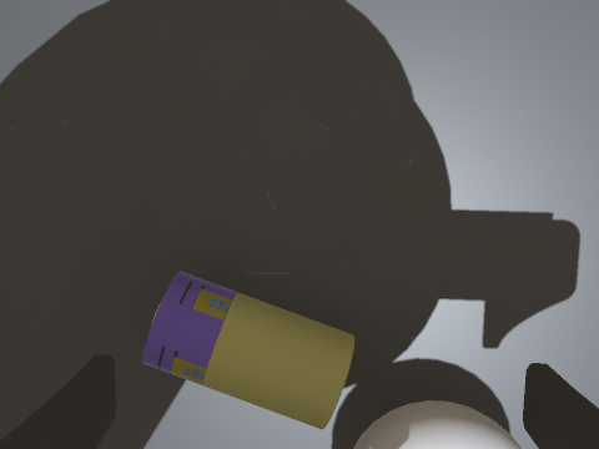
[request] i need the depth for the battery at 250,349
[reply] about 0.166 m
[request] What depth would a depth sensor at the camera report for the surface at 177,74?
[reply] about 0.182 m
[request] What's the camera's distance to the surface at 186,420?
[reply] about 0.197 m
[request] Tell me the distance from the camera to the surface at 265,258.
[reply] about 0.188 m
[request] Any idea how far the surface at 177,74 is from the surface at 434,61?
[reply] about 0.069 m
[request] Is the surface at 75,297 less than 0.3 m out from the lens?
[reply] yep
